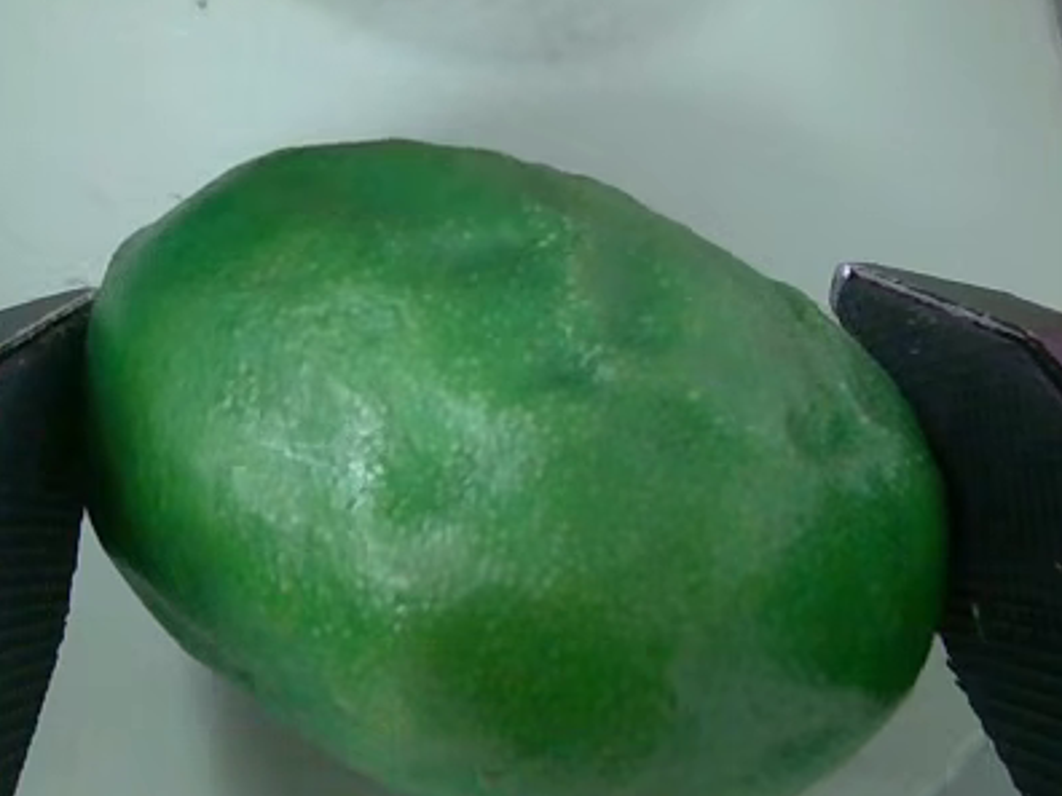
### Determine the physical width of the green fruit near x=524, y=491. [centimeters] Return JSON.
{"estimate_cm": 4.3}

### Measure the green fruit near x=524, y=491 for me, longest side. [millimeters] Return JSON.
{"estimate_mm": 66}

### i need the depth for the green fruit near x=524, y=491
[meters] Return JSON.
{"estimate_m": 0.064}

